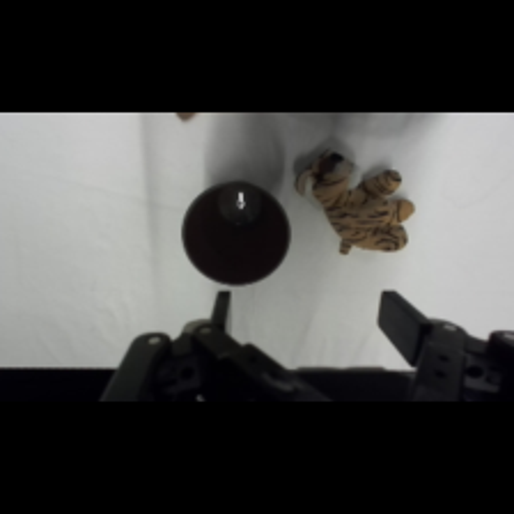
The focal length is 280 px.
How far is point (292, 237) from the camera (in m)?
0.38
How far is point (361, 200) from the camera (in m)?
0.32
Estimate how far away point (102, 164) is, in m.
0.34
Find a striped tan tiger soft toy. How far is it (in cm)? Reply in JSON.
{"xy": [365, 219], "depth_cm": 29.5}
